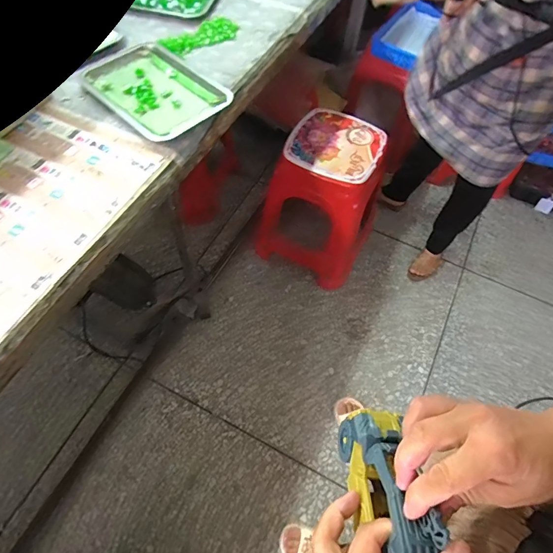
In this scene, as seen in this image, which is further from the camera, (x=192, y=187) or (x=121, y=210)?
(x=192, y=187)

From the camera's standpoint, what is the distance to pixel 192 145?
0.774m

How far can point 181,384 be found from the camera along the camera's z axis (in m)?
1.219

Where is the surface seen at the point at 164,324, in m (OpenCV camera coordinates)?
(-0.353, 0.151, 1.212)

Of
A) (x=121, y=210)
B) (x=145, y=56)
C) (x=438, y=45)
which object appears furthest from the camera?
(x=438, y=45)

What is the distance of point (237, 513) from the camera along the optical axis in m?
1.068

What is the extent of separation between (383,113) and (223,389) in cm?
109.6

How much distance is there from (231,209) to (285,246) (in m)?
0.292

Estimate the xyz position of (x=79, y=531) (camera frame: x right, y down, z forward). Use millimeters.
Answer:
(-519, 673, 1019)

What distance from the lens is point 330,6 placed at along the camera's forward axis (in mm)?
1010

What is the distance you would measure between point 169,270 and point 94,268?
0.762 metres

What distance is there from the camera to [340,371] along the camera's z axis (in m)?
1.279

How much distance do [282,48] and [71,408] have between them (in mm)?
1155

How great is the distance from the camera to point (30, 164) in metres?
0.721

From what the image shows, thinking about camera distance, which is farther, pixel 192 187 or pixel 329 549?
pixel 192 187

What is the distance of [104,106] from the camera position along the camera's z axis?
2.553 feet

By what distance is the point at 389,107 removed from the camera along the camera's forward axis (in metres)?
1.331

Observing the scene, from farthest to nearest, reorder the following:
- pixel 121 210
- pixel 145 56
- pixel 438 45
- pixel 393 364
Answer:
pixel 393 364 > pixel 438 45 > pixel 145 56 > pixel 121 210

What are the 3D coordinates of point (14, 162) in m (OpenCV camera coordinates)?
(-0.489, -0.213, 0.721)

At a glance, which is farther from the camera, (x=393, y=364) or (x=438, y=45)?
(x=393, y=364)

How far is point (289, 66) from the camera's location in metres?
1.290

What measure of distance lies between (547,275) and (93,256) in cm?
144.5

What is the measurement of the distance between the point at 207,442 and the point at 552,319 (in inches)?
47.52
